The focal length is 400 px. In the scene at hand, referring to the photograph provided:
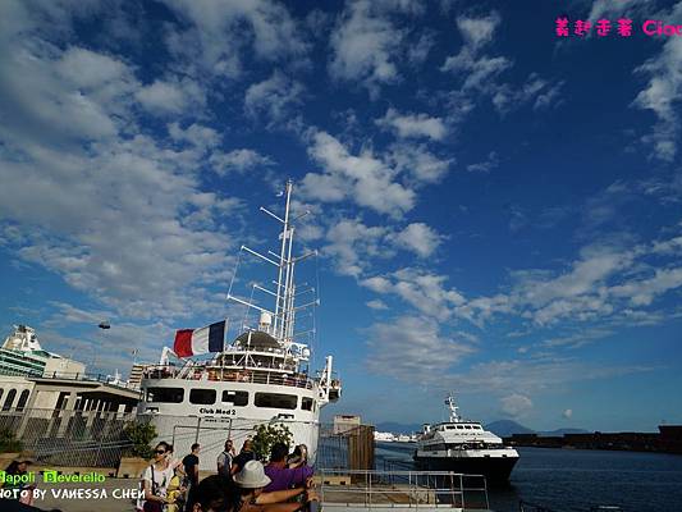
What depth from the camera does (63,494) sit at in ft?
38.4

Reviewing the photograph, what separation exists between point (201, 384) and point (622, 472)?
201 ft

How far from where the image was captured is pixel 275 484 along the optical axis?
5126 millimetres

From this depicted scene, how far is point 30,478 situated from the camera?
21.5 feet

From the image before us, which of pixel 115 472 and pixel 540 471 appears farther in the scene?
pixel 540 471

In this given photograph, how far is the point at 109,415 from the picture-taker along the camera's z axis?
75.8ft

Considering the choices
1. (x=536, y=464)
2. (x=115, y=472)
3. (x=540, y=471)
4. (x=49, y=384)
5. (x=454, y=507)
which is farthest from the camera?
(x=536, y=464)

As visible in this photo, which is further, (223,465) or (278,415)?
(278,415)

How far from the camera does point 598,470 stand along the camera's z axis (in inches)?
2305

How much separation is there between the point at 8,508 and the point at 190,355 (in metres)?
22.6

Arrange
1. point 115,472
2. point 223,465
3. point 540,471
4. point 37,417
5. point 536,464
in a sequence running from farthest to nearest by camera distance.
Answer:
1. point 536,464
2. point 540,471
3. point 37,417
4. point 115,472
5. point 223,465

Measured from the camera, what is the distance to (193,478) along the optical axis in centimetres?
764

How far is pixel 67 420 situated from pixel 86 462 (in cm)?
413

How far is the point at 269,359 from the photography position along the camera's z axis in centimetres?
2623

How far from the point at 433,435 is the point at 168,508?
43.6 meters

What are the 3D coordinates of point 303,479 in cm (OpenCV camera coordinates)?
(-49, 293, 521)

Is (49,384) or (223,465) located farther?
(49,384)

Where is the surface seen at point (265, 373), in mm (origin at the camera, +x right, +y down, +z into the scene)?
(-4539, 7119, 24055)

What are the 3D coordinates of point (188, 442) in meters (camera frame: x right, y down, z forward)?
(-7.58, 9.33, 19.92)

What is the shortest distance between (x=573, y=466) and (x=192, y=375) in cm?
6801

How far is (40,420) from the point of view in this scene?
66.5 ft

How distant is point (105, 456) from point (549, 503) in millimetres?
30554

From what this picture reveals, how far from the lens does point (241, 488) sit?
388cm
